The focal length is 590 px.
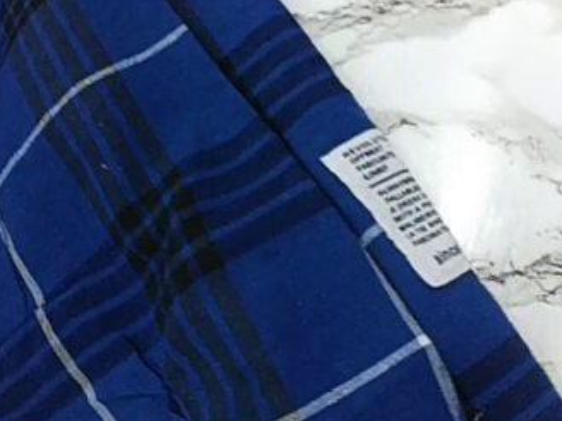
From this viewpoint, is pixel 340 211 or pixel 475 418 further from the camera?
pixel 340 211

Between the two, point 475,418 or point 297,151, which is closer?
point 475,418

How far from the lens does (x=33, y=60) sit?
0.202 metres

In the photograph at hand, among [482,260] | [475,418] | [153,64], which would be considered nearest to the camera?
[475,418]

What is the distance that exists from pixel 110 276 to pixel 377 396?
0.295 feet

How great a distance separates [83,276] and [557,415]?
14.7 cm

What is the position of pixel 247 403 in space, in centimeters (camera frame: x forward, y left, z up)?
(15.3, 0.9, -5.2)

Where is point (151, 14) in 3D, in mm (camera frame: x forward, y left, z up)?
(194, 45, 68)

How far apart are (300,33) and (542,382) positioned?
13.0cm

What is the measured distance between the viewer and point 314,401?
149 millimetres

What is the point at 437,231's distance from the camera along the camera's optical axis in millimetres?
161

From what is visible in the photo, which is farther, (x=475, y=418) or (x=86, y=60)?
(x=86, y=60)

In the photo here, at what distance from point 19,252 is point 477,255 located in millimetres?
149

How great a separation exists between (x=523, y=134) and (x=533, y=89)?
0.016 m

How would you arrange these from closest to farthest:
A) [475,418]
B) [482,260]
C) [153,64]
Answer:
[475,418] → [482,260] → [153,64]

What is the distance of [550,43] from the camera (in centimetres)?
17.6

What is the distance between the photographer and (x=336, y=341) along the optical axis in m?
0.154

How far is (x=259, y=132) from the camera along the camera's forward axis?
17.8 cm

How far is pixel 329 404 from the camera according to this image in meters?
0.149

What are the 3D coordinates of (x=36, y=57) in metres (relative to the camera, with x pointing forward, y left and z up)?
(0.201, 0.090, 0.056)

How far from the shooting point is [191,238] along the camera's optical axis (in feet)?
0.560

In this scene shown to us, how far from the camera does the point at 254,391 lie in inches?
6.04

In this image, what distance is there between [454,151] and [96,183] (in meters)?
0.114
